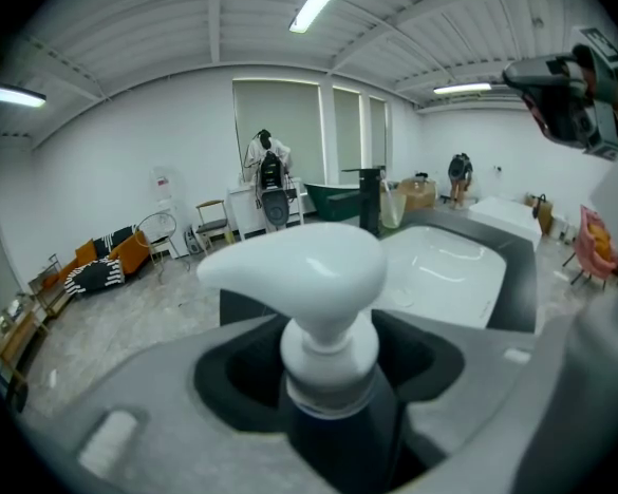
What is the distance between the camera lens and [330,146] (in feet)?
8.48

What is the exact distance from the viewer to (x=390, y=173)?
3.39 m

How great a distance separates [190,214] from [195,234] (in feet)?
1.33

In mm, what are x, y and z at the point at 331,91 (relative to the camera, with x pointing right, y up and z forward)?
(343, 2826, 2121)

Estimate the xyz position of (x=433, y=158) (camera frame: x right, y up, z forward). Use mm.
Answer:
(3411, 2415, 3249)

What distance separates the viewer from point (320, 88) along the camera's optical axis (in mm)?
2061

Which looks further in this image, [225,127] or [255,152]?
[225,127]

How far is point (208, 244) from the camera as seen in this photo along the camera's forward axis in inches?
82.11

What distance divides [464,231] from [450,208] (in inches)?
133.61

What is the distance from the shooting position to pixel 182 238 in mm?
1925

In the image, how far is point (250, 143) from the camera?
1.60 meters

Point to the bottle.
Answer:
(315, 274)

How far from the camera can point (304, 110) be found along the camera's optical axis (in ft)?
7.28

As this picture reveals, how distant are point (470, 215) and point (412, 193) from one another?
122.0cm

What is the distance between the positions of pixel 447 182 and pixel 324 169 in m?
3.39

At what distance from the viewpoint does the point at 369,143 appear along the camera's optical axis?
9.416 ft

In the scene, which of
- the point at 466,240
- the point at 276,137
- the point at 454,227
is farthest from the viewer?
the point at 276,137

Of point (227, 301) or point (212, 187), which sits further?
point (212, 187)
